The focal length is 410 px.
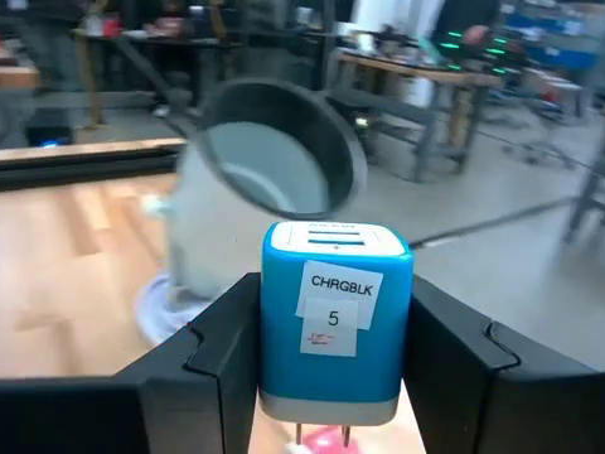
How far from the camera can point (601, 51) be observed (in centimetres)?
407.5

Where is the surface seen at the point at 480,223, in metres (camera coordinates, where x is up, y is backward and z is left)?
(0.022, -2.793, -1.204)

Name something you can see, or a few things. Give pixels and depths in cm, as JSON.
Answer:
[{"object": "blue charger block", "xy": [335, 320], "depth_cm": 8.6}]

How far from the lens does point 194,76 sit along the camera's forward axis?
4207 mm

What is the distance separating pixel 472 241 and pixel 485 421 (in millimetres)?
2662

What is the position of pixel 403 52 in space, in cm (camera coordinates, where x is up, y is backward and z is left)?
(155.9, -365.7, -90.4)

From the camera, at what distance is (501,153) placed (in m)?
4.331

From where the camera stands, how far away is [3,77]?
1.268 metres

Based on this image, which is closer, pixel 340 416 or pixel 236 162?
pixel 340 416

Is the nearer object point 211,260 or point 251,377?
point 251,377

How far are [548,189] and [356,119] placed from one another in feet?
5.758

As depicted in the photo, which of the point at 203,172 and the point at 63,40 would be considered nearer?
the point at 203,172

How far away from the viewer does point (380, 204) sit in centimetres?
291.4

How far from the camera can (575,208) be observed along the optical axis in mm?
2733

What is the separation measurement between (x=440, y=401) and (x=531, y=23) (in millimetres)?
5394

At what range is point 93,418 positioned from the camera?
3.5cm

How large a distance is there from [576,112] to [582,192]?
6.804ft

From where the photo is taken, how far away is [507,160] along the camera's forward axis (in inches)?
163.72
